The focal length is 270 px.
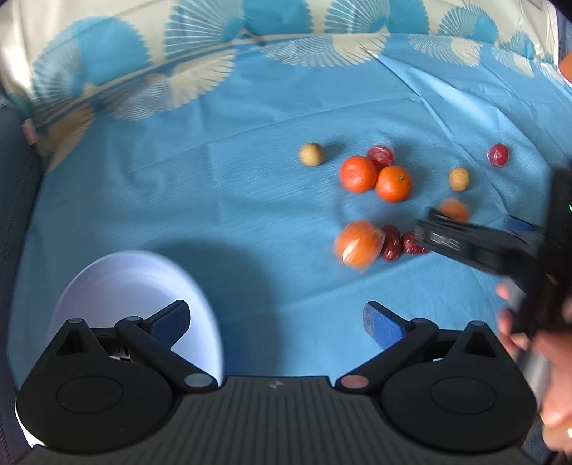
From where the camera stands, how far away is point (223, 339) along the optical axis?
0.673 ft

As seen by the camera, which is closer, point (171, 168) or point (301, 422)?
point (301, 422)

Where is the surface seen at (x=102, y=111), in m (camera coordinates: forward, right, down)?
(0.383, -0.337, -0.244)

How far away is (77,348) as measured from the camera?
0.073m

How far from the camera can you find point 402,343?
7.7cm

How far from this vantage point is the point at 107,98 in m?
0.372

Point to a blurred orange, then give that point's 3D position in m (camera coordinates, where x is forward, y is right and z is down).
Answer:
(357, 243), at (0.203, 0.062, 0.004)

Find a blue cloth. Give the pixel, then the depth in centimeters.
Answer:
(214, 178), 28.2 centimeters

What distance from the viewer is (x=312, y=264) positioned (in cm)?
22.8

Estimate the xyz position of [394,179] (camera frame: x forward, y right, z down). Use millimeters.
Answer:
(229, 109, -56)

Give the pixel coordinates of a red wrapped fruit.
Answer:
[380, 156]

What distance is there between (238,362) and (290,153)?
0.717 ft

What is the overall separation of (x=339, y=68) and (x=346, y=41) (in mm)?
106

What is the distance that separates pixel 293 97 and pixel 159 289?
29.4cm

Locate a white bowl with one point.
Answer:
(136,282)

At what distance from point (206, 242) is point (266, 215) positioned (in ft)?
0.206

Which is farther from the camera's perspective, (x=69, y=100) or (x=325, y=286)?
(x=69, y=100)

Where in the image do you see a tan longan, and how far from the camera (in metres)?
(311, 153), 0.262 metres

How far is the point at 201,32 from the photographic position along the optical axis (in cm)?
34.0

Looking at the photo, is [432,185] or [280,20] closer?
[432,185]

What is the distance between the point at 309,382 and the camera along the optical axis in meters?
0.060

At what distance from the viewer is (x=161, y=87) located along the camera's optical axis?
379 millimetres
